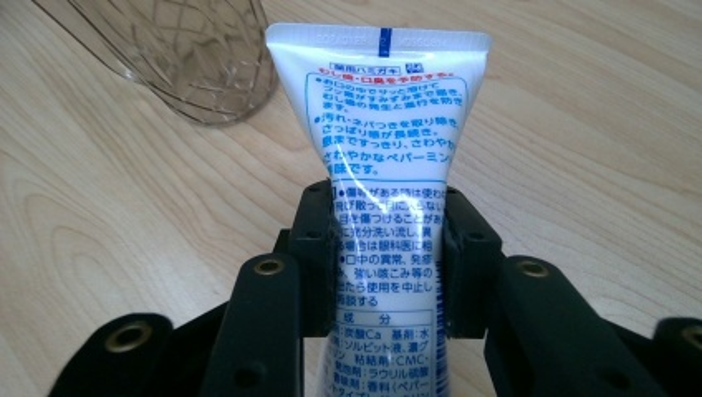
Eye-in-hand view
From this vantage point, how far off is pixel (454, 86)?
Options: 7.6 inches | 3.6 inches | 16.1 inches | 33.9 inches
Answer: 3.6 inches
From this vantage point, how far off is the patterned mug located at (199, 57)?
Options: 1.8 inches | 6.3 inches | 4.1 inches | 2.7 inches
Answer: 6.3 inches
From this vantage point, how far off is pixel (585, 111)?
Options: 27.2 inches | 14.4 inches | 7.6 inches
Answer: 7.6 inches
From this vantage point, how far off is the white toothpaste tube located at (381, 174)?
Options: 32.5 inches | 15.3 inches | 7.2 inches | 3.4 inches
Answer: 3.4 inches
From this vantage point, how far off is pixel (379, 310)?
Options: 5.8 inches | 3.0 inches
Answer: 3.0 inches
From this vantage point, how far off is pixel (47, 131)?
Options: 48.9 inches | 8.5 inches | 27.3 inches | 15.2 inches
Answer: 8.5 inches
